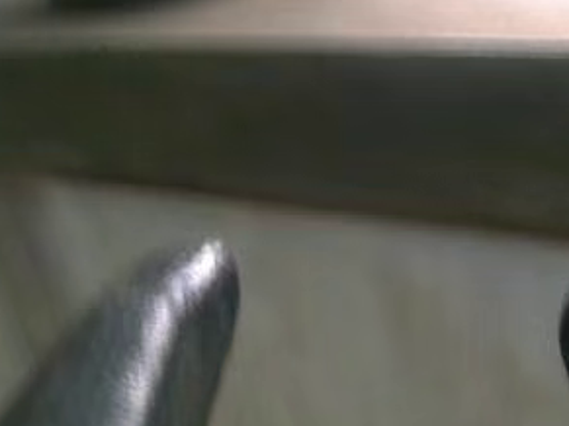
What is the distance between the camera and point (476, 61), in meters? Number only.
0.326
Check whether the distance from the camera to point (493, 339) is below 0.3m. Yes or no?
No.
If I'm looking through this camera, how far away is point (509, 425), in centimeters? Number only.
42.9
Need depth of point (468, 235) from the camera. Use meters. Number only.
0.384
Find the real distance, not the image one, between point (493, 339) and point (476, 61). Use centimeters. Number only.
15.5
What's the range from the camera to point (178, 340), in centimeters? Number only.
7.6
